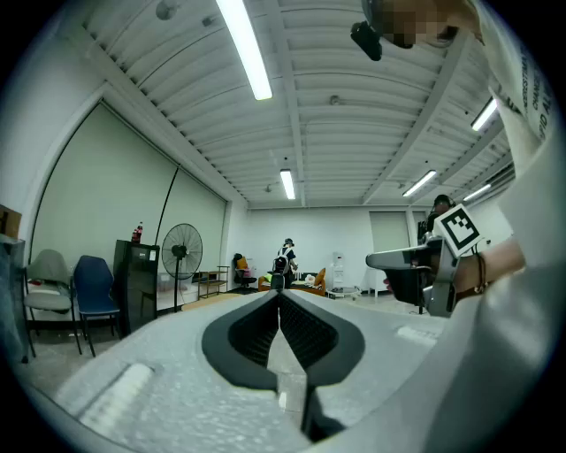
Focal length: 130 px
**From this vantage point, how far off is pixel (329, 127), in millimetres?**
1689 mm

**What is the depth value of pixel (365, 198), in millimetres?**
3591 mm

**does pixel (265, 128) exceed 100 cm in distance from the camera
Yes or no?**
Yes

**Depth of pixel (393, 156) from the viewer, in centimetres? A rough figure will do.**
197 cm

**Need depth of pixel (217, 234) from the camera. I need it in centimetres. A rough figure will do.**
326 cm

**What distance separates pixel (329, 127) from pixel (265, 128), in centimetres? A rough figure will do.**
97 cm

